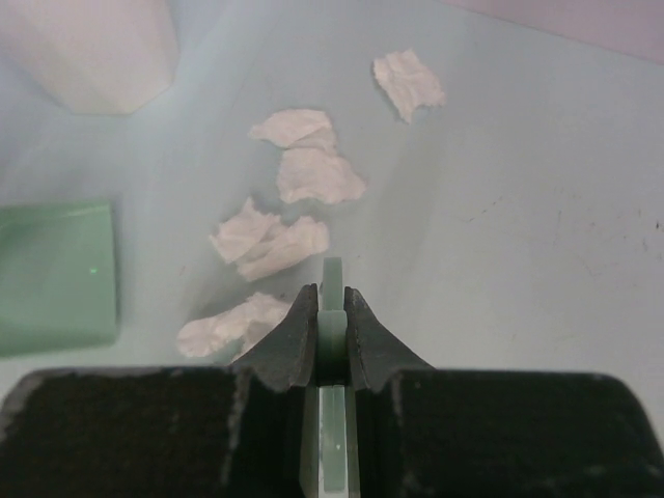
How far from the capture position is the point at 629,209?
0.440m

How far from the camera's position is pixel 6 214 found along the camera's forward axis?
1.387 feet

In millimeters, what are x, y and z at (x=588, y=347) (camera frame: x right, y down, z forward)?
(243, 91, 387)

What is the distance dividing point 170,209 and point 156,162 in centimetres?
6.3

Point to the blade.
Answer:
(332, 272)

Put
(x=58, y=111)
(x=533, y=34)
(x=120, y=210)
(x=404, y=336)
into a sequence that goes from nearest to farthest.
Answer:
(x=404, y=336) → (x=120, y=210) → (x=58, y=111) → (x=533, y=34)

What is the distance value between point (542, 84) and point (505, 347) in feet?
1.092

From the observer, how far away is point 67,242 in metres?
0.414

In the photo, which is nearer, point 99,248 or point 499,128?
point 99,248

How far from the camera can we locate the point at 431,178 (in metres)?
0.448

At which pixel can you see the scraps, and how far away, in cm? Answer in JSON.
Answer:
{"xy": [285, 244], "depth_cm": 40.5}

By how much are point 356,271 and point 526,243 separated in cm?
18.2

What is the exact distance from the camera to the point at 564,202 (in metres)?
0.441

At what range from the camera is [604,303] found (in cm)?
40.2

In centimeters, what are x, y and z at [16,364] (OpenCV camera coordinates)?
(-29.7, 10.4, 37.1)

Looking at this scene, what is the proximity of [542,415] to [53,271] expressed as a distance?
47.7 centimetres

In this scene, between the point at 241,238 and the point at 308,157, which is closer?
the point at 241,238

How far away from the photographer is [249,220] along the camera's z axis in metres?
0.418

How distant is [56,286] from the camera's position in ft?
1.303
